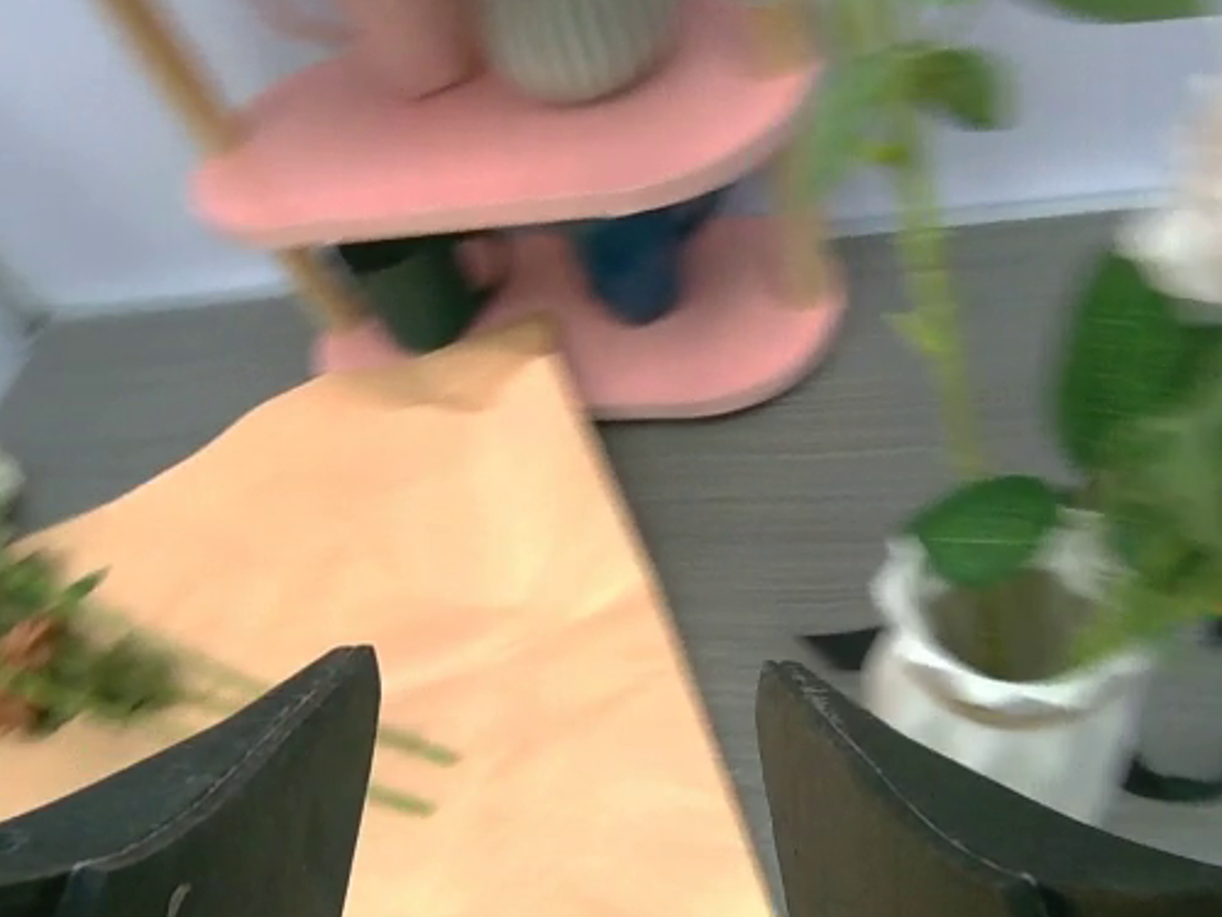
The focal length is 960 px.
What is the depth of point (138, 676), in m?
0.630
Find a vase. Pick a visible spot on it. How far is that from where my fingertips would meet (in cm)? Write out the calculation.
Where the fingertips would meet: pixel (562, 677), depth ≈ 14.9 cm
Vase: pixel (568, 37), depth ≈ 48.1 cm
Forward = object depth - fingertip depth = 48.1 - 14.9 = 33.2 cm
Right of the fingertips ≈ -0.3 cm
Down from the fingertips ≈ -28.3 cm
Total distance = sqrt(forward^2 + right^2 + down^2) = sqrt(33.2^2 + (-0.3)^2 + (-28.3)^2) = 43.6 cm
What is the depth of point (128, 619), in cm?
68.0
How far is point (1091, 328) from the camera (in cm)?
19.2
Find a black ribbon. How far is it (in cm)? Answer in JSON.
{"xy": [846, 649], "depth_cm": 51.8}
